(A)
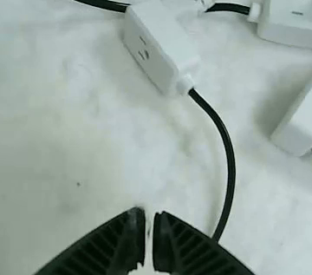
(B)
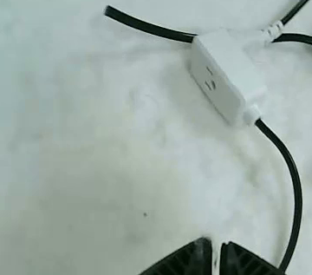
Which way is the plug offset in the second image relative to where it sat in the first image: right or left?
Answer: right
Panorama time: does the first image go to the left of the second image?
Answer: no
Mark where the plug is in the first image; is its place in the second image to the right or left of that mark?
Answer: right
